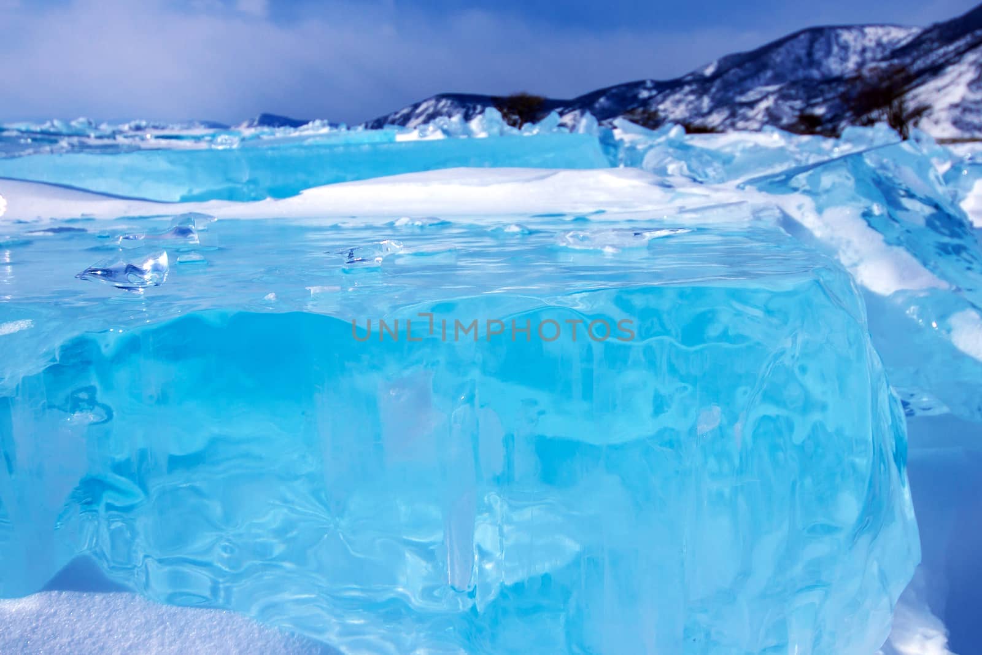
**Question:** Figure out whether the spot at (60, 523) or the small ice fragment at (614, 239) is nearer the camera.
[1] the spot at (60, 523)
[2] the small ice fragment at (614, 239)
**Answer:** [1]

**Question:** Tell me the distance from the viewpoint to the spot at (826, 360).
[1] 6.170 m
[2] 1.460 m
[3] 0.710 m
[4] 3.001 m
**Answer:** [3]

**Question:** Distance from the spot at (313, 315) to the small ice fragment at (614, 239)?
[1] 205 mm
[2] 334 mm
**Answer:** [2]

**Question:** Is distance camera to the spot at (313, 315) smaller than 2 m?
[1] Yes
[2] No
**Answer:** [1]

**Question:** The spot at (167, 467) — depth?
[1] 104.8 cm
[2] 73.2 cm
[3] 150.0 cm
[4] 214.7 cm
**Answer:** [2]

